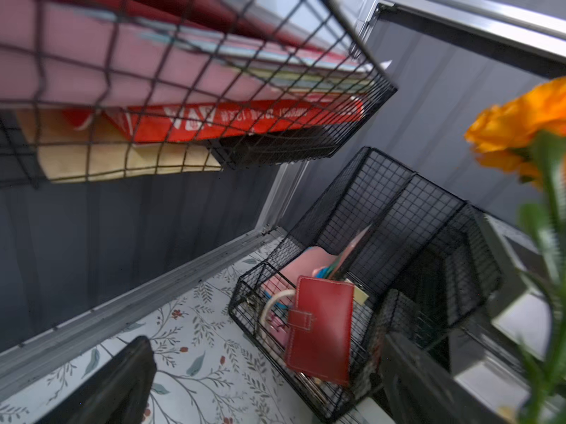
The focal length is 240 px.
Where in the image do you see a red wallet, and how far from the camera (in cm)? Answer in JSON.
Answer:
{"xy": [321, 329], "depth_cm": 29.1}

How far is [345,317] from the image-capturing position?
0.290 meters

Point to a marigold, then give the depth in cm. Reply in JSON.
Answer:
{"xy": [543, 110], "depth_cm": 14.0}

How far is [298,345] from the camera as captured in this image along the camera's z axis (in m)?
0.291

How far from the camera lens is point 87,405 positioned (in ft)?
0.191

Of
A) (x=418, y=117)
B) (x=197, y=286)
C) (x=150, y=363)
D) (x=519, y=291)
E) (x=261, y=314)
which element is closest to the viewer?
(x=150, y=363)

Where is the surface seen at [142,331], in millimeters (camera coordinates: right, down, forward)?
(-177, 141, 286)

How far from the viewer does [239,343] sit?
1.079 ft

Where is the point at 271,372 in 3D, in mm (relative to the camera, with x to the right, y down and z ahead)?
(-16, 200, 317)

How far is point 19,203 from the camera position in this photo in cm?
18.3

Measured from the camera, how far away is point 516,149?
15.7 cm

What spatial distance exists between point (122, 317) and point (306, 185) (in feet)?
1.450

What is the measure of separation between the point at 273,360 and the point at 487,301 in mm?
248

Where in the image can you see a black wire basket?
(385, 239)

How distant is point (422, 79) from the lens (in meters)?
0.420

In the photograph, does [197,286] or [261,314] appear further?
[197,286]

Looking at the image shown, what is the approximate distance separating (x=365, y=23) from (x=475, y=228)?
1.209 ft

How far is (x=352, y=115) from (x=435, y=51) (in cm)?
30.9

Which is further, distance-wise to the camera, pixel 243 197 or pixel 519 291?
pixel 243 197

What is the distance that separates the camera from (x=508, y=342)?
22.7 centimetres
